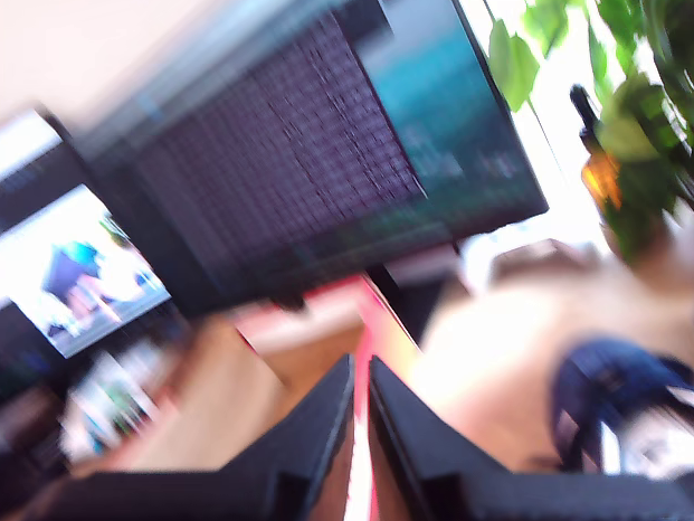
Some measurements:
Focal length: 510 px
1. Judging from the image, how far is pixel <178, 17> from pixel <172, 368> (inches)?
21.3
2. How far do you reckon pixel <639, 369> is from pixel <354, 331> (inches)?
13.0
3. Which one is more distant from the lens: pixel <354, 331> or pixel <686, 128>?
pixel <354, 331>
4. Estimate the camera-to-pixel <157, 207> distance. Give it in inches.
26.7
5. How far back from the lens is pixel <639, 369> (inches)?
12.6
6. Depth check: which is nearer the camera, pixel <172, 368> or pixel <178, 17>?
pixel <178, 17>
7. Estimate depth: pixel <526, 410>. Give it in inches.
17.2
